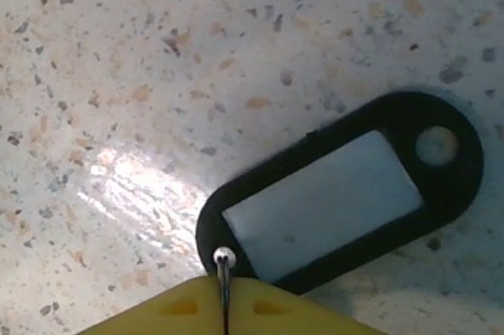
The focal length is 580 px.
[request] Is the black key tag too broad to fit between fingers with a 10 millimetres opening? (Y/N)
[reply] Y
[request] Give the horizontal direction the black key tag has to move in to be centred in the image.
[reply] left
